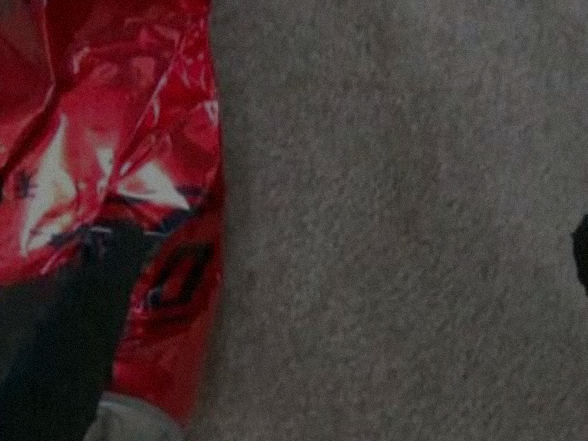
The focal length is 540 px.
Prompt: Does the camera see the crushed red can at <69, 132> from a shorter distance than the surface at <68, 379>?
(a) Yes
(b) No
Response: (b) No

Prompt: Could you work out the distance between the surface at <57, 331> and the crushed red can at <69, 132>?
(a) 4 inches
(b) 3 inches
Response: (b) 3 inches

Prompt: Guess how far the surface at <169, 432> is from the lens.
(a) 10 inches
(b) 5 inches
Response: (b) 5 inches

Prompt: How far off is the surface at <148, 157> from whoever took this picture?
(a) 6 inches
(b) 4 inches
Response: (a) 6 inches

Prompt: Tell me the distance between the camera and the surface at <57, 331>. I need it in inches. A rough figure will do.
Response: 3 inches

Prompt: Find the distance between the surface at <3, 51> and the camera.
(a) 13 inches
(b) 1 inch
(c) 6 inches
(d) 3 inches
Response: (c) 6 inches

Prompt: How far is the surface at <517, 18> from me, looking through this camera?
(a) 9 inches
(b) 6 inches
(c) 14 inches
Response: (a) 9 inches

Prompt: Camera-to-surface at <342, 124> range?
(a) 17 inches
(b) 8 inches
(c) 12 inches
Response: (b) 8 inches

